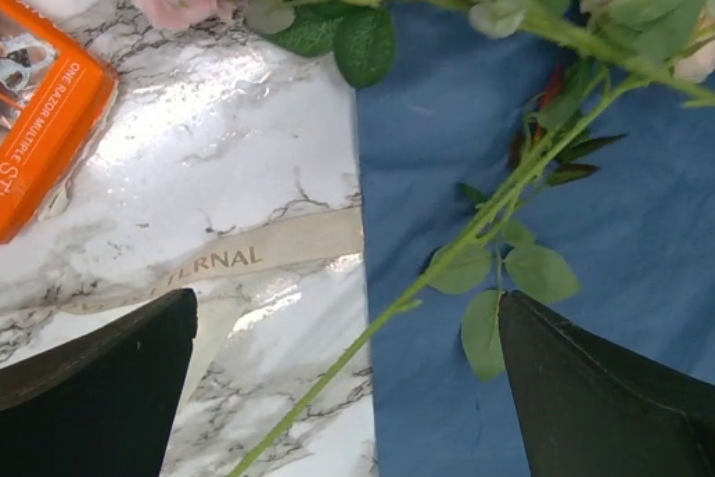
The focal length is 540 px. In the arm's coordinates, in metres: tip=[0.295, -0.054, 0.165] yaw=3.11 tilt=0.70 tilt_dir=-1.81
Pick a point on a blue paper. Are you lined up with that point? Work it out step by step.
Blue paper: pixel (683, 240)
Spot straight below the gripper: (309, 218)
Error right in the picture: about 0.234 m
Error up in the picture: about -0.022 m
Picture right, in the arm's axes = (cos(yaw), sin(yaw)) = (cos(3.11), sin(3.11)) = (-1.000, 0.032)
Picture up, in the arm's axes = (-sin(yaw), cos(yaw)) = (-0.032, -1.000)
Move = error right * picture right + error up * picture up = 0.234 * (-1.000, 0.032) + (-0.022) * (-0.032, -1.000) = (-0.233, 0.029) m
Target = tip + move = (0.295, -0.054) + (-0.233, 0.029) = (0.062, -0.025) m
Length of the move = sqrt((-0.233)^2 + 0.029^2) = 0.235 m
Lined up (within 0.02 m)? 0.235 >= 0.02, so no
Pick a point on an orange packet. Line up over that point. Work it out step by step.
Orange packet: pixel (14, 94)
Spot straight below the gripper: (309, 218)
Error right in the picture: about -0.128 m
Error up in the picture: about 0.063 m
Picture right, in the arm's axes = (cos(yaw), sin(yaw)) = (cos(3.11), sin(3.11)) = (-1.000, 0.032)
Picture up, in the arm's axes = (-sin(yaw), cos(yaw)) = (-0.032, -1.000)
Move = error right * picture right + error up * picture up = -0.128 * (-1.000, 0.032) + 0.063 * (-0.032, -1.000) = (0.126, -0.067) m
Target = tip + move = (0.295, -0.054) + (0.126, -0.067) = (0.421, -0.121) m
Length of the move = sqrt(0.126^2 + (-0.067)^2) = 0.143 m
Lined up before the move (within 0.02 m)? 0.143 >= 0.02, so no
